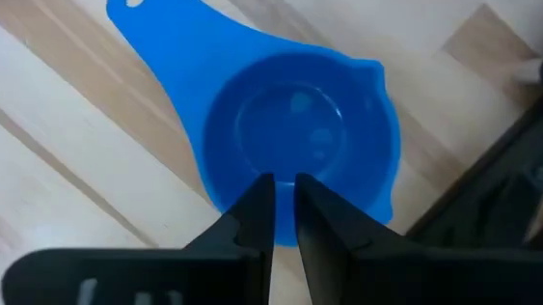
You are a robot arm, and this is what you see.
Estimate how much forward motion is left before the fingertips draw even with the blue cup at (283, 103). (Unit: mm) 38 mm
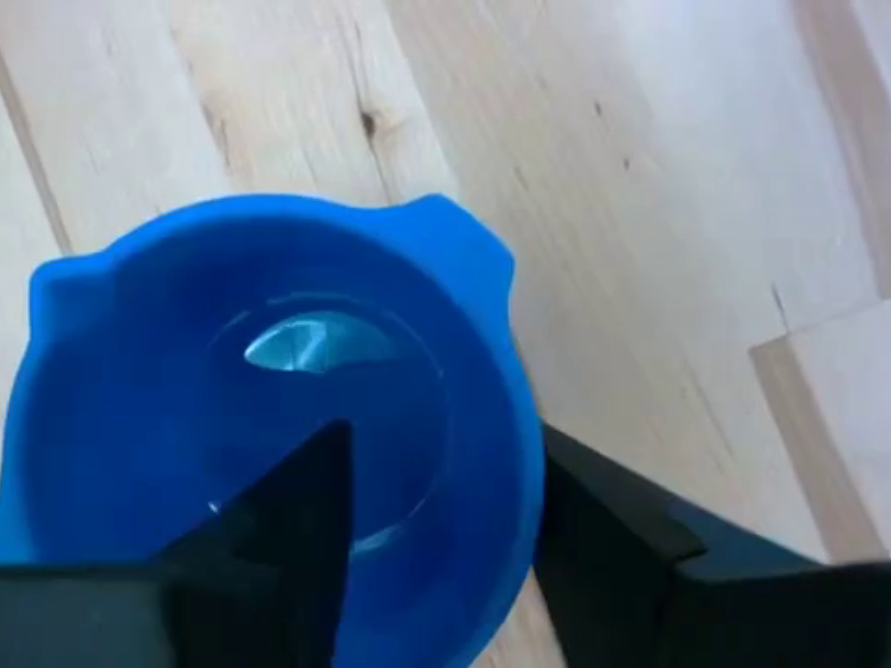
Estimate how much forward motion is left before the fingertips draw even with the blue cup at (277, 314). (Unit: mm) 23 mm
